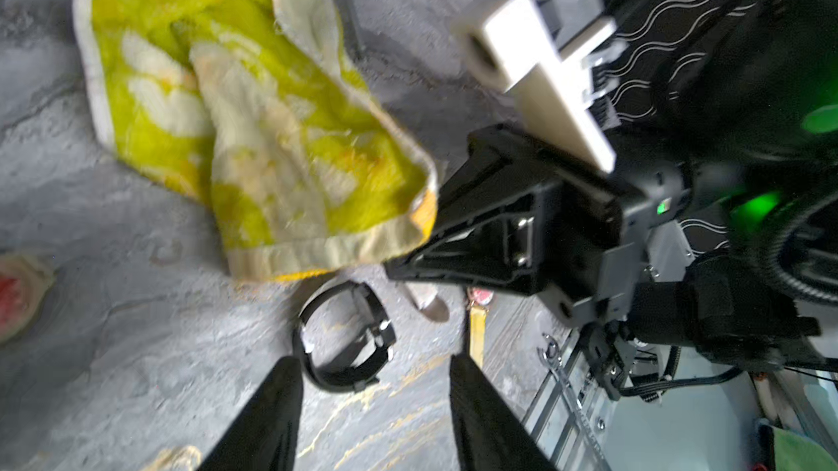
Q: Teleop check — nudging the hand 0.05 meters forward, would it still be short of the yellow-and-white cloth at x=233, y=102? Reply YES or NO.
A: YES
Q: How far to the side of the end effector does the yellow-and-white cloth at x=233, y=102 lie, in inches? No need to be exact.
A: Lining my fingers up with the yellow-and-white cloth at x=233, y=102 takes a sideways move of 3 inches to the left.
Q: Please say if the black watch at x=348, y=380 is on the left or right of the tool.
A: Relative to the gripper, the black watch at x=348, y=380 is on the left.
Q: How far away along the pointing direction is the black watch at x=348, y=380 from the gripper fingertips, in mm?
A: Along the tool axis, the black watch at x=348, y=380 sits beyond the tool tip by 62 millimeters.
